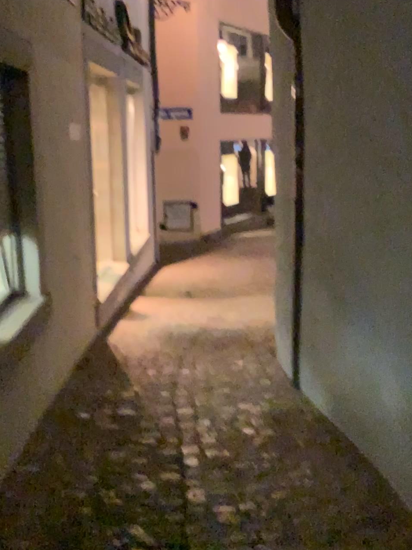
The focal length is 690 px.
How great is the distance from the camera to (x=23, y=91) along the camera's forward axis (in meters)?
3.41

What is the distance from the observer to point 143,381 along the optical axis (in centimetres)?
455

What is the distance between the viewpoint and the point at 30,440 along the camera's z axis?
3379 mm

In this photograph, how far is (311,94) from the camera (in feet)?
11.6

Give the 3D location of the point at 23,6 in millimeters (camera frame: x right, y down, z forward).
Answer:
(-865, -1270, 3223)

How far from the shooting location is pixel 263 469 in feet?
10.4

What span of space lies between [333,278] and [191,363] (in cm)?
180

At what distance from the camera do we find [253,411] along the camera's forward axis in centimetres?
393

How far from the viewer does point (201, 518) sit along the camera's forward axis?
2746 mm

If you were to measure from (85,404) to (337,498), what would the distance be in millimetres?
1710

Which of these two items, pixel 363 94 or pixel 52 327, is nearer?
pixel 363 94

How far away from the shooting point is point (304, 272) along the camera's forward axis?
13.1 feet

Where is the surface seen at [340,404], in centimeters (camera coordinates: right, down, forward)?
(67, 65, 349)

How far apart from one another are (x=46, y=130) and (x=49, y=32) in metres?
0.54

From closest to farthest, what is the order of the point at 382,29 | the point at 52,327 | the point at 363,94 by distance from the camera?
1. the point at 382,29
2. the point at 363,94
3. the point at 52,327

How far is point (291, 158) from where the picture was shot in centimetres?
412

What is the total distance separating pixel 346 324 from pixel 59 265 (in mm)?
1636

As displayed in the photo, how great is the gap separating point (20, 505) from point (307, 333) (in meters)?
1.90

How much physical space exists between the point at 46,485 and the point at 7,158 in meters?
1.47

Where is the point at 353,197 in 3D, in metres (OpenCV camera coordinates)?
(0.68, -0.35, 3.13)

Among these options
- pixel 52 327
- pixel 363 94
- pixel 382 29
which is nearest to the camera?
pixel 382 29

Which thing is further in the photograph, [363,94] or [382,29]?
[363,94]
